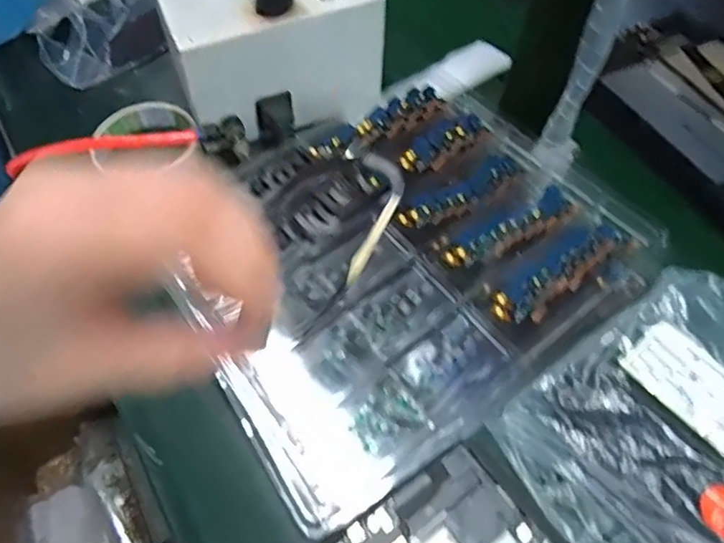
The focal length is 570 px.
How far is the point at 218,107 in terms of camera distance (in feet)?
1.398

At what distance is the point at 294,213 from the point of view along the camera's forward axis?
37.6 cm

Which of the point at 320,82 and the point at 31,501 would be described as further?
the point at 31,501

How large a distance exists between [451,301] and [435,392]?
5.8 centimetres

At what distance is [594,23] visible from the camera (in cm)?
35.5

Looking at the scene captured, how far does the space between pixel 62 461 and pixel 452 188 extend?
3.267 feet

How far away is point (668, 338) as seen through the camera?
1.139 ft

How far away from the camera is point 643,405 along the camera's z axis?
34.0cm

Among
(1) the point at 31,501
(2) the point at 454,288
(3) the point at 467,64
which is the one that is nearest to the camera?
(2) the point at 454,288

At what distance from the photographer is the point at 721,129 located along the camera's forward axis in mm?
463

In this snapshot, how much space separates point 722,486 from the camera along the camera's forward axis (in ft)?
1.047

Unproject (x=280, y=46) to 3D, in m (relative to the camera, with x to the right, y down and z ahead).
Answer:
(-0.060, -0.166, 0.409)

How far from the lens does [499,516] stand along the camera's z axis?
0.981ft

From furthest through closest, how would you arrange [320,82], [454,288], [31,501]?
[31,501]
[320,82]
[454,288]

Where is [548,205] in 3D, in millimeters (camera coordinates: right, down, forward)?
(127, -46, 403)

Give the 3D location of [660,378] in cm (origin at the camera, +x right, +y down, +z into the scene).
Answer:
(16.6, 5.9, 34.1)

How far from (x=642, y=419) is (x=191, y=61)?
1.178 ft

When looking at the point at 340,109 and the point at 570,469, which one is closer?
the point at 570,469

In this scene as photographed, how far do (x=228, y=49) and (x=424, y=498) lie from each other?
1.026ft

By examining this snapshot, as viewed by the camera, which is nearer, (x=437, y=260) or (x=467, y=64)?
(x=437, y=260)

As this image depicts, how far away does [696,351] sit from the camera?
13.47 inches

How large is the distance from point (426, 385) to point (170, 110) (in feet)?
1.031

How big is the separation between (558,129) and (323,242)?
19.1 centimetres
